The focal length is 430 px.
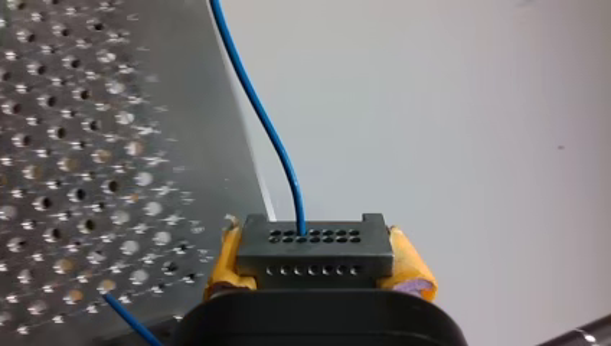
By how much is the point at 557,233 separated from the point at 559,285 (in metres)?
0.048

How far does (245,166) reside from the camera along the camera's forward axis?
11.60 inches

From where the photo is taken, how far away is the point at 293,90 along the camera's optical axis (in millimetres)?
316

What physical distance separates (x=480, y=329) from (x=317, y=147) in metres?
0.209

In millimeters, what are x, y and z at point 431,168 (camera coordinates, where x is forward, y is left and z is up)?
(348, -100, 13)

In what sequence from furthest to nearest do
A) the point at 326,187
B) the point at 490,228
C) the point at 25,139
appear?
the point at 490,228 > the point at 326,187 > the point at 25,139

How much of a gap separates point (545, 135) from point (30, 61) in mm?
388

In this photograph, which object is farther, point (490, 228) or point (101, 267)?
point (490, 228)

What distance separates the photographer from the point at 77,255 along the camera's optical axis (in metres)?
0.269

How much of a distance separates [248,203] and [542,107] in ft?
0.866

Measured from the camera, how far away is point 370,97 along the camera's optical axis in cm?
33.2

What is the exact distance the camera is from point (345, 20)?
1.060 feet

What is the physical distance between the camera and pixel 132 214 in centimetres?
27.7

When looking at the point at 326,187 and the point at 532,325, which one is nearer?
the point at 326,187

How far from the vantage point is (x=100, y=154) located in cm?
27.3

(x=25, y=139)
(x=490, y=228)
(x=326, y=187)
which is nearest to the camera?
(x=25, y=139)

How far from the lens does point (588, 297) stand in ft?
1.293

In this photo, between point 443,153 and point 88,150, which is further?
point 443,153

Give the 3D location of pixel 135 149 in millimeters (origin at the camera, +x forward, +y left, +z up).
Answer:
(278, 109, 23)

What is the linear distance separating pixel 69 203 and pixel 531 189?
13.87 inches

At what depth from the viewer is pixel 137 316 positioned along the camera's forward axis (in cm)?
27.7

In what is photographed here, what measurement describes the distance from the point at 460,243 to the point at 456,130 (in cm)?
9.2

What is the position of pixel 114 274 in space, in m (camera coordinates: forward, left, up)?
(0.274, 0.121, -0.056)
